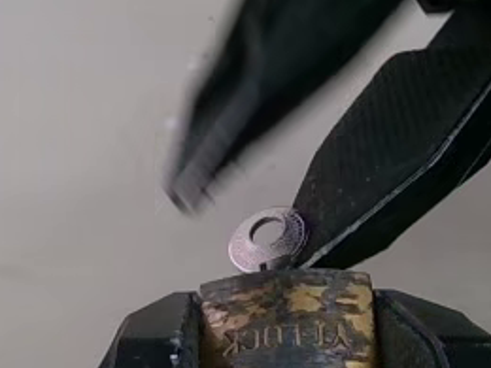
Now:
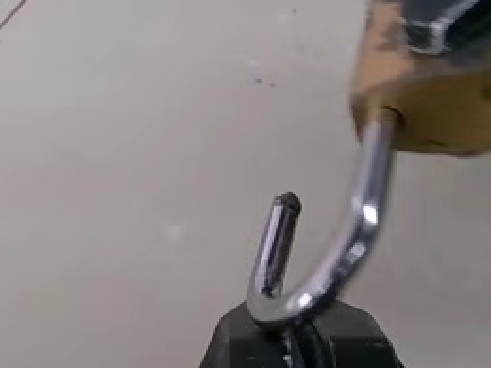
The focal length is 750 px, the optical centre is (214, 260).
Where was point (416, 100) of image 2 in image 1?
moved
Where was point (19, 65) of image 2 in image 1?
out of view
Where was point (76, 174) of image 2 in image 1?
[15, 289]
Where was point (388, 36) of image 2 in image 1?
moved
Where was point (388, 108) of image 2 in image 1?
moved
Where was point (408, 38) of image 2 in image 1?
moved
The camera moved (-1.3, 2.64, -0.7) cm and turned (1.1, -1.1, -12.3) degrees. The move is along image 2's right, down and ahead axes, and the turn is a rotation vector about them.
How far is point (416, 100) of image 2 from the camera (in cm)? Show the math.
Same point in image 1: it moved, so can't triangulate
Estimated depth ≈ 7.9 cm
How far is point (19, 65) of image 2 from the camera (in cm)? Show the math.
Same point in image 1: out of view, so can't triangulate
Estimated depth ≈ 26.1 cm
